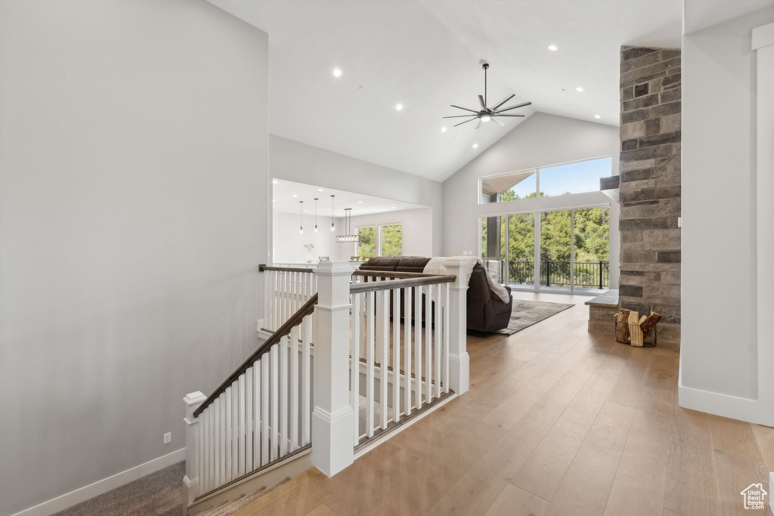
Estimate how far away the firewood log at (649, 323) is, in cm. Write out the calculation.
Opposite edges: (660, 314), (642, 334)
Real size ≈ 28.3 cm
Size in pixels = sqrt((660 - 642)^2 + (334 - 314)^2) = 27 px
Focal length ≈ 330 px
Distance from the camera = focal length * real size / size in pixels = 330 * 28.3 / 27 = 345.9 cm
